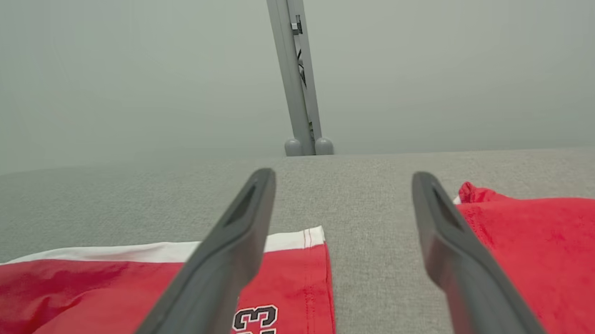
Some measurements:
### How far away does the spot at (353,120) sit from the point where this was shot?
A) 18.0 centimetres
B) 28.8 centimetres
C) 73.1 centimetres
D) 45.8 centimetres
C)

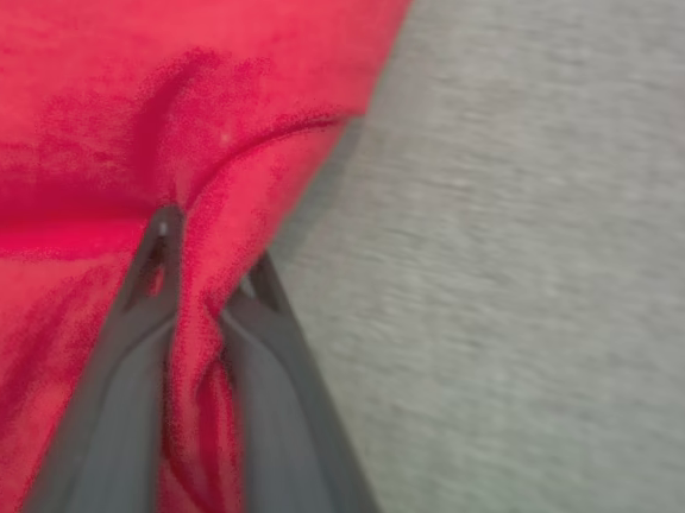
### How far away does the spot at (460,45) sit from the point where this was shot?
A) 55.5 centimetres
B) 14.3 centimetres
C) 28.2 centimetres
B)

